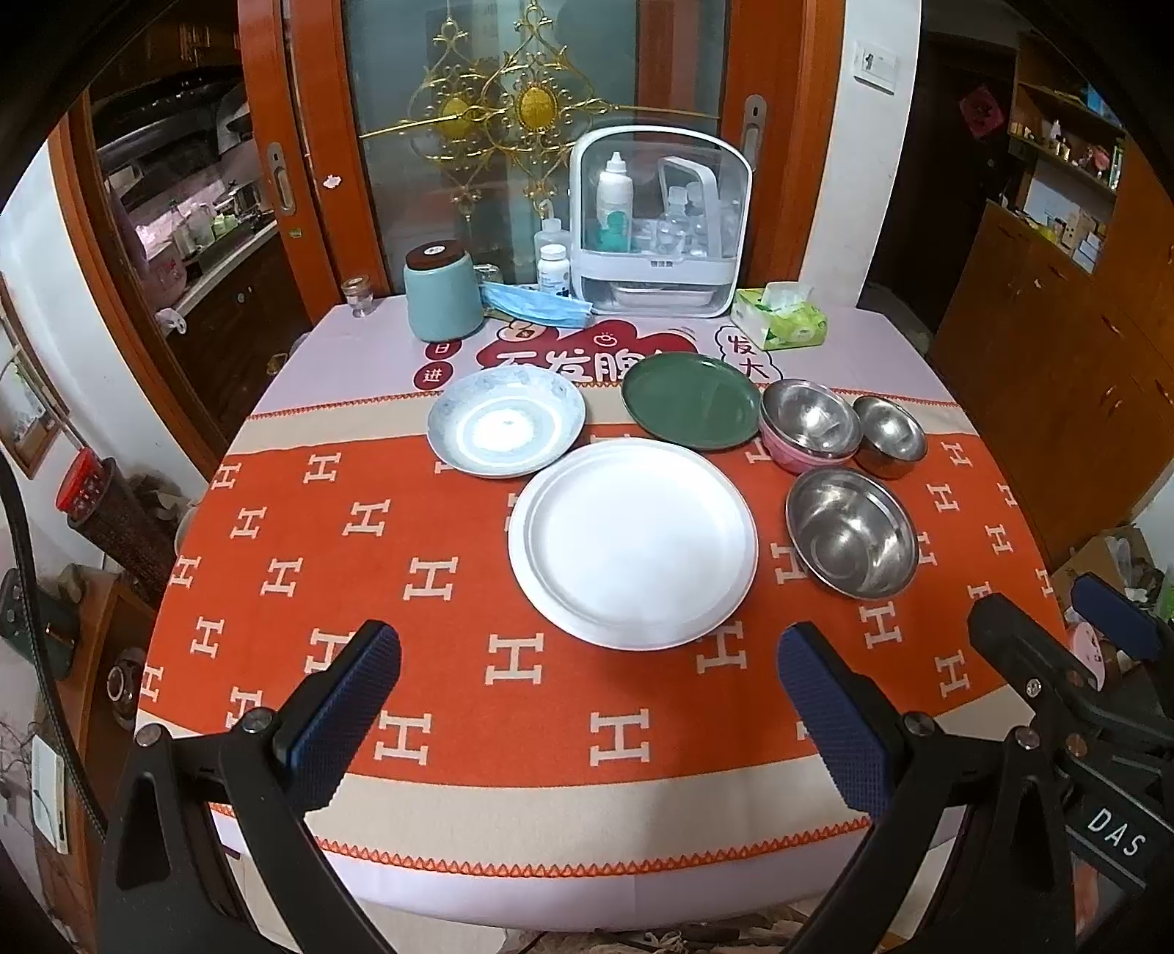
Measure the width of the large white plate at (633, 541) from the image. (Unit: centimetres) 22.7
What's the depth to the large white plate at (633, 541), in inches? 16.5
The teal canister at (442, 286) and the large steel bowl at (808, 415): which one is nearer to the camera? large steel bowl
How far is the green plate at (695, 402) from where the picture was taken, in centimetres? 53.7
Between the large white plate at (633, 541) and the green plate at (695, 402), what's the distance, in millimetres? 218
